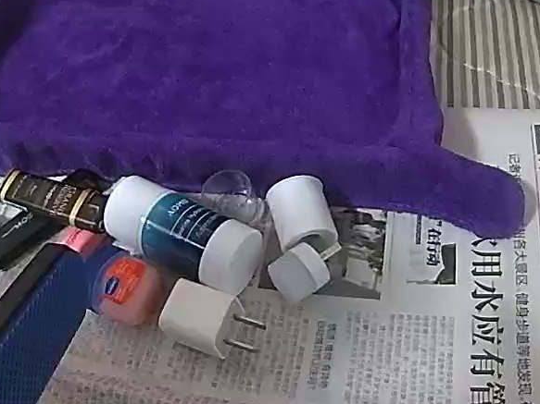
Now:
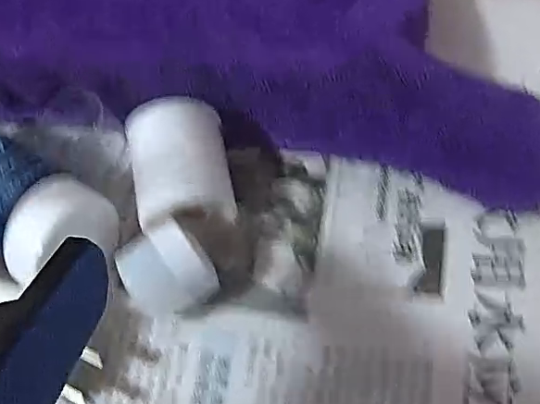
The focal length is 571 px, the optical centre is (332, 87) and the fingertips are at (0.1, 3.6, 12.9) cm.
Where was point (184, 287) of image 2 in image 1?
[313, 282]
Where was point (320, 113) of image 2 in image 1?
[384, 187]
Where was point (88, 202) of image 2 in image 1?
[253, 234]
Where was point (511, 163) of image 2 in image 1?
[492, 210]
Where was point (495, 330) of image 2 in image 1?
[486, 300]
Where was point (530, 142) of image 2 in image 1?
[502, 199]
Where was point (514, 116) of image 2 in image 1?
[493, 185]
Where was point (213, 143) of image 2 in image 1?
[323, 203]
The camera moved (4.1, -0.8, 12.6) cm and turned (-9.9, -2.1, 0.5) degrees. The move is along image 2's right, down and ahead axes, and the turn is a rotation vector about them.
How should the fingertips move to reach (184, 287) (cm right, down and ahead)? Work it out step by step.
Match in image 1: (313, 282)
Lens distortion: large, but it has little effect on this depth
Corrected for the turn = (313, 282) rotated by (9.9, 2.1, -0.5) degrees = (336, 177)
Shift in x = 336 - 184 = 152 px
Pixels from centre = 336 - 332 = 4 px
Depth = (focal length · move right - pixels from centre · move ahead) / shift = (571 · 4.1 - 4 · 12.6) / 152 = (2341.1 - 50.4) / 152 = 2290.7 / 152 = 15.1 cm
Right of the camera ≈ -4.2 cm
Down from the camera ≈ 5.7 cm
Offset = (right, down, depth) - fingertips = (-4.2, 5.7, 15.1) - (0.1, 3.6, 12.9) = (-4.3, 2.1, 2.2) cm
Between the fingers? no
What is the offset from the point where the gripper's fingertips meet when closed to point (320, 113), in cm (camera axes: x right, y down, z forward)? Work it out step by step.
Match in image 1: (384, 187)
Lens distortion: small
Corrected for the turn = (384, 187) rotated by (9.9, 2.1, -0.5) degrees = (405, 87)
Shift in x = 405 - 320 = 85 px
Pixels from centre = 405 - 332 = 73 px
Depth = (focal length · move right - pixels from centre · move ahead) / shift = (571 · 4.1 - 73 · 12.6) / 85 = (2341.1 - 919.8) / 85 = 1421.3 / 85 = 16.7 cm
Right of the camera = (x - centre x) · depth / focal length = (320 - 332) · 16.7 / 571 = -0.4 cm
Down from the camera = (y - centre y) · depth / focal length = (113 - 87) · 16.7 / 571 = 0.8 cm
Offset = (right, down, depth) - fingertips = (-0.4, 0.8, 16.7) - (0.1, 3.6, 12.9) = (-0.5, -2.8, 3.8) cm
Between the fingers? no
